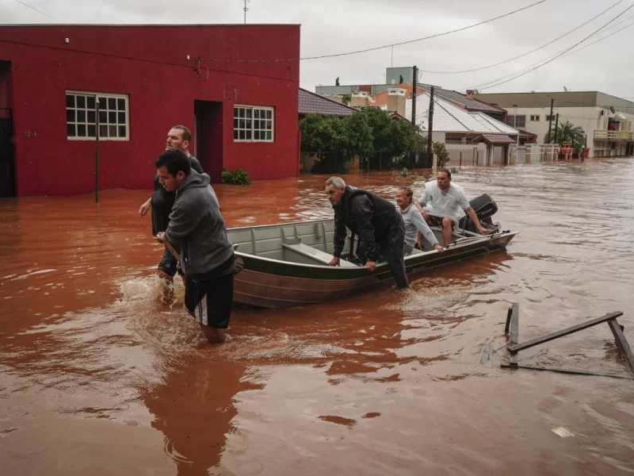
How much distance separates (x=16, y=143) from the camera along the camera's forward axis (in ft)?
53.8

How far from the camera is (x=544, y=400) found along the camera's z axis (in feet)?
17.6

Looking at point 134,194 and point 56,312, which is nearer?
point 56,312

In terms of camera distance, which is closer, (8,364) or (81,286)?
(8,364)

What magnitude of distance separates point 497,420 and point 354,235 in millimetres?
4815

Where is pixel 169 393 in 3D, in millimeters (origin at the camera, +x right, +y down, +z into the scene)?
(-1245, 1311, 5324)

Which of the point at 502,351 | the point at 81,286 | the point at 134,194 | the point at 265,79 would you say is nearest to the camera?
the point at 502,351

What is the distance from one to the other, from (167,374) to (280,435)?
1.55 m

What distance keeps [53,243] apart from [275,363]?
684cm

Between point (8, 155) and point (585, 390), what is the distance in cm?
1556

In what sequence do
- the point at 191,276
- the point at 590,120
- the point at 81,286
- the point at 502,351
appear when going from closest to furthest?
the point at 191,276 → the point at 502,351 → the point at 81,286 → the point at 590,120

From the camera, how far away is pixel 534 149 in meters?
58.0

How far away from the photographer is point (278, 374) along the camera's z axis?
5834 millimetres

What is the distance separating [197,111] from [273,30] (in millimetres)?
4279

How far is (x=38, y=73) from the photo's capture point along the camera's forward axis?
16.6 m

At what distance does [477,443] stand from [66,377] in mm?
3504

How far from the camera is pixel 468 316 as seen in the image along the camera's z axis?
314 inches

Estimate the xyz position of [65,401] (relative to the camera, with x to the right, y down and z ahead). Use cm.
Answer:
(-202, 131, 507)

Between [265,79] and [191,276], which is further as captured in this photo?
[265,79]

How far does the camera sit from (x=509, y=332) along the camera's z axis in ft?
22.8

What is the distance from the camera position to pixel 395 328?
741 centimetres

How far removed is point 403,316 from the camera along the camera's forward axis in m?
7.89

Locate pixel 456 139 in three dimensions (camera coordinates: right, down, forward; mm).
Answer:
(10622, -7494, 48161)
